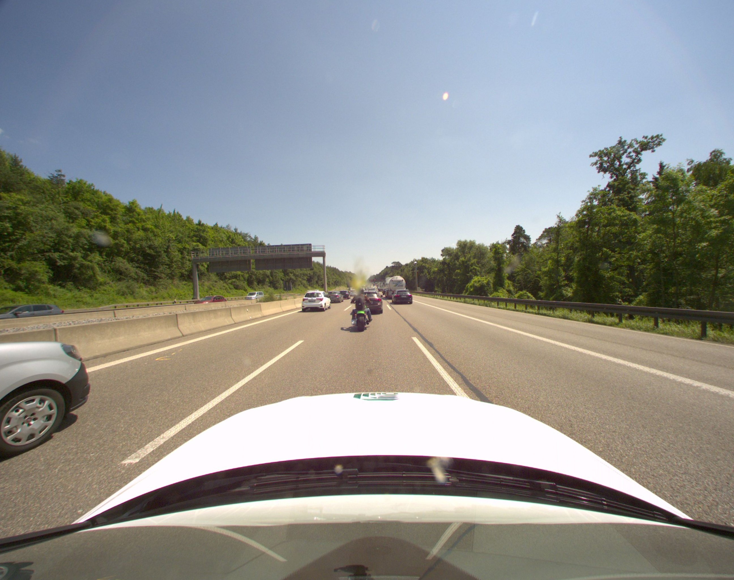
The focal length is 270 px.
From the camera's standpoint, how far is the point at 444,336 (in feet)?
29.0

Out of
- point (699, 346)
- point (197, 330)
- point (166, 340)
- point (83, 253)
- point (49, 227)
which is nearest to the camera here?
point (699, 346)

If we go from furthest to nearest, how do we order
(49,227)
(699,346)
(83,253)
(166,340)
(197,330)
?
1. (83,253)
2. (49,227)
3. (197,330)
4. (166,340)
5. (699,346)

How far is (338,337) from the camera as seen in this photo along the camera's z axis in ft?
29.4

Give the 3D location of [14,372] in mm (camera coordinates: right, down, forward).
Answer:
(-3439, 795, 2641)

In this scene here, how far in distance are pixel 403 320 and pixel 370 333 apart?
163 inches

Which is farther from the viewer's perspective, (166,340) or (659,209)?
(659,209)

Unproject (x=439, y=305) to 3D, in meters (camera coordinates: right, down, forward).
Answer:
(5.97, 1.51, 24.14)

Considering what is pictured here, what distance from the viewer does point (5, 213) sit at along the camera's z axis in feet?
89.7

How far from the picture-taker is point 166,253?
48096 millimetres

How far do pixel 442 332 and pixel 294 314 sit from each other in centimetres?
1144

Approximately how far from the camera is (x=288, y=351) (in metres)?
6.99

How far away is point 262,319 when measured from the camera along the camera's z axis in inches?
596

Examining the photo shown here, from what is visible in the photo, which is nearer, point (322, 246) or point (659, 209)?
point (659, 209)

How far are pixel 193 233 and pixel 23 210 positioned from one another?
40.0 metres

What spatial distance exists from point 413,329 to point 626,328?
740 cm

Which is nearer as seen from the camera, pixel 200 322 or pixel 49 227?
pixel 200 322

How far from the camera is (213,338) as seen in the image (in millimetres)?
9346

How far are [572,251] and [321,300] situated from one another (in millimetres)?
28937

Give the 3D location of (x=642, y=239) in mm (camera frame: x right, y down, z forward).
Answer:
(18935, -3406, 19207)

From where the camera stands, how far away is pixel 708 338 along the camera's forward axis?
25.8 feet

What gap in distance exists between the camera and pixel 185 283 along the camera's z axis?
52.9 meters

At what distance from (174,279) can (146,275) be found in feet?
13.8
